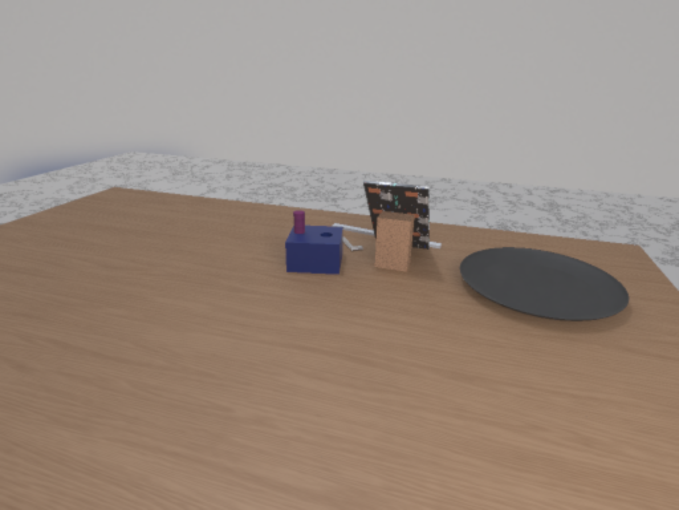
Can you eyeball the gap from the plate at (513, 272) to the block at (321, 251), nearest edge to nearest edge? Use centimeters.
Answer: 20.9
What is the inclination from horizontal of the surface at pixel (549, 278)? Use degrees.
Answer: 0
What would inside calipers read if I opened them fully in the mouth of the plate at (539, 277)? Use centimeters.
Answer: 25.6
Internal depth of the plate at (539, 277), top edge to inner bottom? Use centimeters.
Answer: 1.8
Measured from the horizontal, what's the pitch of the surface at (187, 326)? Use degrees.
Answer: 0
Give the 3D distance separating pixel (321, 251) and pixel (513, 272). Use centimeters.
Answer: 35.1
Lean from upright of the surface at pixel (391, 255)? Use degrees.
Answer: 0
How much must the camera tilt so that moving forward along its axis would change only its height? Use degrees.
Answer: 66
